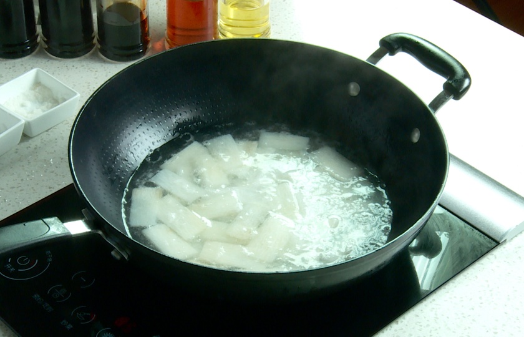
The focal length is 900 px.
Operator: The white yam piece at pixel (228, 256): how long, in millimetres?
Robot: It measures roughly 48 millimetres.
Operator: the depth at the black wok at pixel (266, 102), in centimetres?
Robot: About 84.7 centimetres.
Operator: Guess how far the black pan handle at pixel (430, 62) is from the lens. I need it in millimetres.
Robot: Looks like 772 millimetres.
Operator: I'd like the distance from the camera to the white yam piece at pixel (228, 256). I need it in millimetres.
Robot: Roughly 691 millimetres from the viewpoint.
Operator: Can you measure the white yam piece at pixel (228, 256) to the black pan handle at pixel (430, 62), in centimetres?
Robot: It's about 24.5 centimetres.
